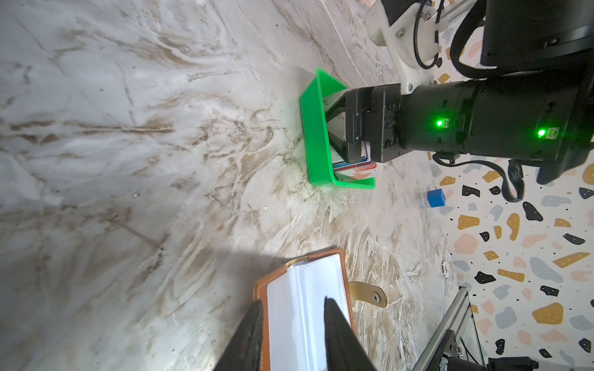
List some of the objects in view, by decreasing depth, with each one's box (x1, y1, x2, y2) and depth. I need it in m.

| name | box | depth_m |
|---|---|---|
| blue cube | [427, 189, 446, 207] | 0.525 |
| card | [333, 142, 371, 171] | 0.216 |
| open notebook | [254, 248, 354, 371] | 0.199 |

